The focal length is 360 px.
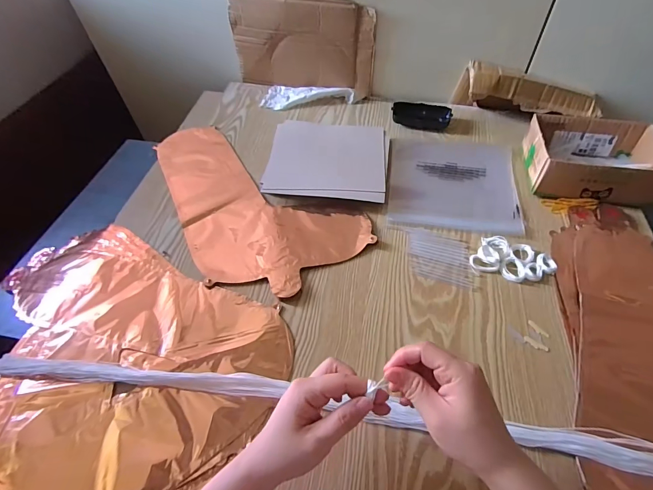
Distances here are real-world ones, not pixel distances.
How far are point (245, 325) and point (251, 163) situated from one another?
30.9 cm

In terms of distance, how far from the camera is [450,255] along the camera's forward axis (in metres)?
0.509

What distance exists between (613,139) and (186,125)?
76.7 centimetres

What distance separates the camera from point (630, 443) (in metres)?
0.358

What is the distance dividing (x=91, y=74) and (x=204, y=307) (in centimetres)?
90.2

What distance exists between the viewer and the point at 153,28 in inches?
38.37

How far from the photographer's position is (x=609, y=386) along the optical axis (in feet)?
1.296

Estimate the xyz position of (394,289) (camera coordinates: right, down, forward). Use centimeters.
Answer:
(9.1, 5.9, 48.4)

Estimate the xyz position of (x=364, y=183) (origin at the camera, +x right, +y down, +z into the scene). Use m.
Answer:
(0.063, -0.102, 0.591)

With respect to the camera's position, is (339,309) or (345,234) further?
(345,234)

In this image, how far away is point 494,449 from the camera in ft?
0.882

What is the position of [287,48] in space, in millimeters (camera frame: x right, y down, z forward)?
(-77, -394, 722)

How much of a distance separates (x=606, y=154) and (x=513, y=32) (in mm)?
270

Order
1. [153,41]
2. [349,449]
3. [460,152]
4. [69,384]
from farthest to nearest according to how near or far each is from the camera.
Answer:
1. [153,41]
2. [460,152]
3. [69,384]
4. [349,449]

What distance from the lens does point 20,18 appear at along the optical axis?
902mm

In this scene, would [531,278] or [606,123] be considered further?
[606,123]

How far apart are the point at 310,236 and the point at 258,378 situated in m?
0.209

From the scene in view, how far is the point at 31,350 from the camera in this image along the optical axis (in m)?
0.459

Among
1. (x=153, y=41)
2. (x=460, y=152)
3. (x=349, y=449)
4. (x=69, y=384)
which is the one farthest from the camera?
(x=153, y=41)

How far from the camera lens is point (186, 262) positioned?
522 millimetres

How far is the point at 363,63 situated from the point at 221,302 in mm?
534

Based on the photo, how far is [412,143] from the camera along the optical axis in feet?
2.165

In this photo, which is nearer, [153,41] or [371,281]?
[371,281]
